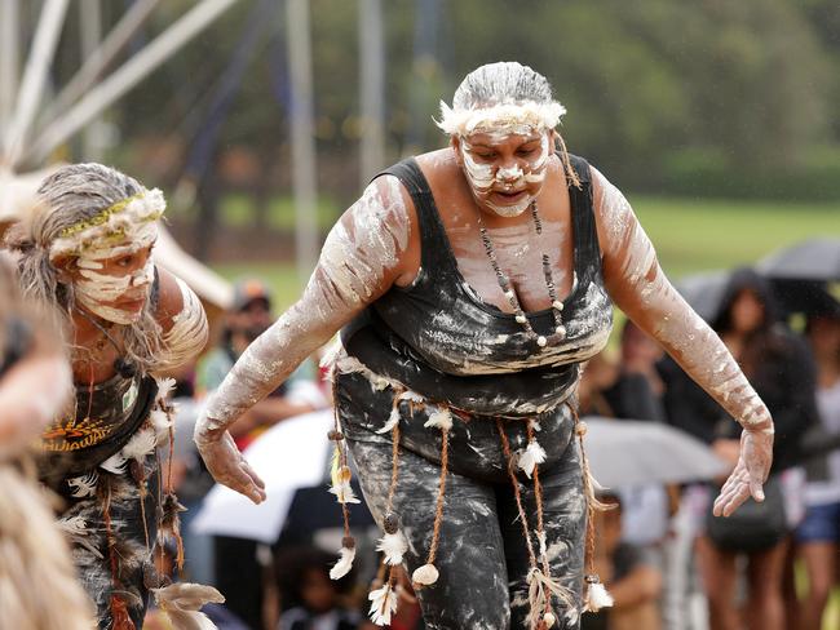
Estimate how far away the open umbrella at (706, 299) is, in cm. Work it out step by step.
Opposite edges: (675, 281), (728, 281)
True size ~ 29.9 cm
Apparent size = 728 - 675 = 53 px
Focal length ~ 3250 px
Distance = focal length * true size / apparent size = 3250 * 29.9 / 53 = 1833.5 cm
